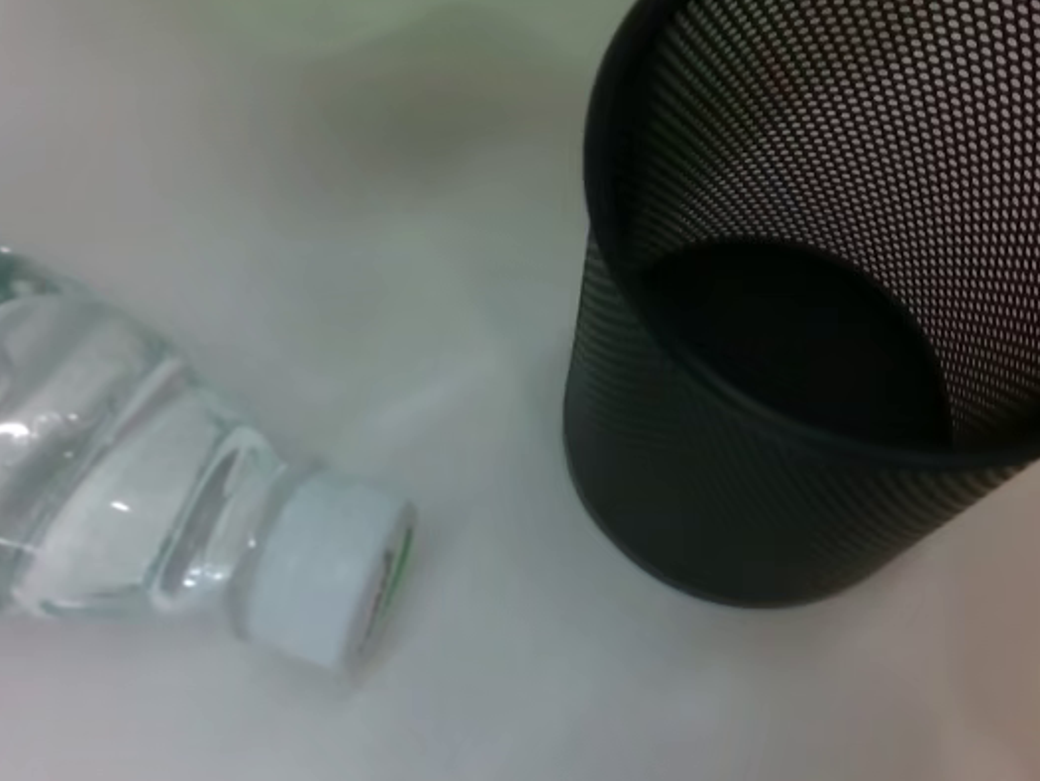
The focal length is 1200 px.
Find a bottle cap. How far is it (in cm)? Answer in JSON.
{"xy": [325, 565], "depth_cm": 19.4}
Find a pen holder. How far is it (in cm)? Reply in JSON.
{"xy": [870, 318], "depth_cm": 25.7}
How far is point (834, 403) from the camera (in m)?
0.25
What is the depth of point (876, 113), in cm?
21.4
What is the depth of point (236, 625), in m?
0.20
